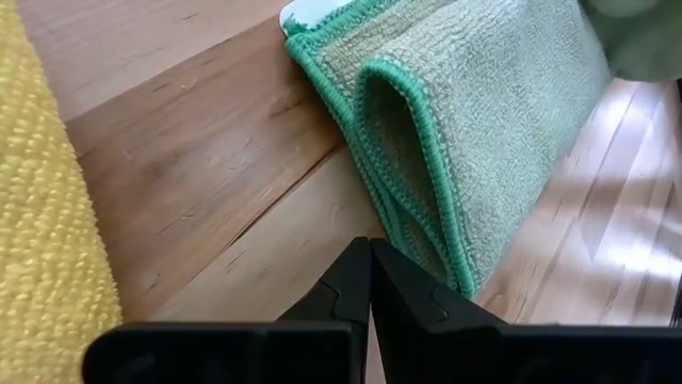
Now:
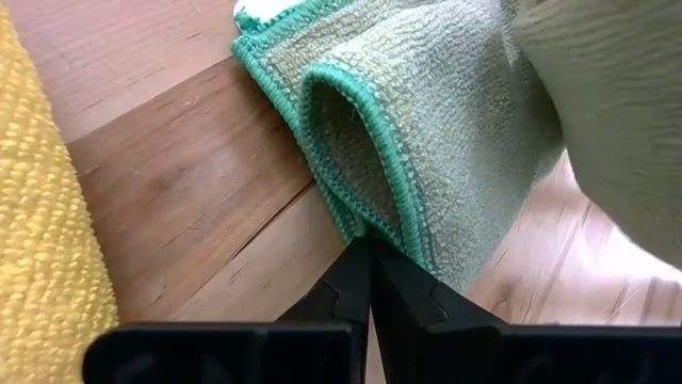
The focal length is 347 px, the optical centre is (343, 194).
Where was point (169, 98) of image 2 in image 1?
[165, 81]
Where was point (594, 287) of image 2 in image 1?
[589, 281]
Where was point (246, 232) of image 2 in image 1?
[243, 220]
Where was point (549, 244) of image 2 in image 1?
[546, 238]
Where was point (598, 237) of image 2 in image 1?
[594, 231]
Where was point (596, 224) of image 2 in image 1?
[592, 219]
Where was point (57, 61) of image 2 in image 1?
[45, 38]
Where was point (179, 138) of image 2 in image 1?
[174, 122]
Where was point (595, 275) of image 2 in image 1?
[590, 269]
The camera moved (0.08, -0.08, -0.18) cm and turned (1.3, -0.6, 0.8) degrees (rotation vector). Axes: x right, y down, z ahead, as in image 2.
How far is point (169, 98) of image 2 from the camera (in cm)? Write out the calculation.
Match in image 1: (165, 81)
Lens distortion: small
Without the rotation = (165, 81) rotated by (-1.3, 0.6, -0.8) degrees = (169, 93)
Parallax in y = 93 − 98 = -5 px, too small to triangulate
Depth ≈ 8.4 cm
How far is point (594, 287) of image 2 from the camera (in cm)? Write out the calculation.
Match in image 1: (589, 281)
Lens distortion: small
Without the rotation = (589, 281) rotated by (-1.3, 0.6, -0.8) degrees = (597, 287)
Parallax in x = 597 − 594 = 3 px, too small to triangulate
Depth ≈ 22.1 cm
